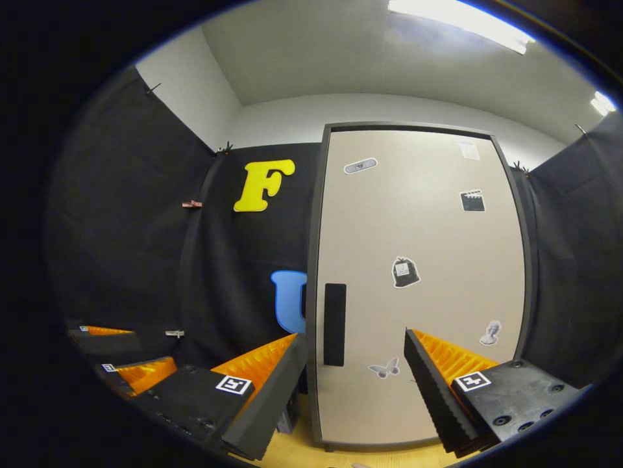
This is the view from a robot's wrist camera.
Input: Estimate the distance between the camera and pixel (x=463, y=332).
Output: Roughly 21.1 centimeters.
Input: which one is more distant pixel (x=348, y=156) or pixel (x=350, y=394)
Output: Pixel (x=348, y=156).
Input: Which one is deeper in the image, pixel (x=297, y=170) or pixel (x=371, y=311)?
Output: Pixel (x=297, y=170).
Input: Can you tell how far pixel (x=318, y=148) is from the camera?
Output: Roughly 96.0 centimeters.
Input: Pixel (x=300, y=210) is how far from the camera?
Output: Roughly 87.4 centimeters.
Input: I'm wondering how far pixel (x=297, y=170) is from pixel (x=300, y=210).
Output: Roughly 23.6 centimeters.
Input: Let me check the distance from pixel (x=371, y=311) to pixel (x=348, y=156).
Output: Roughly 30.7 centimeters.
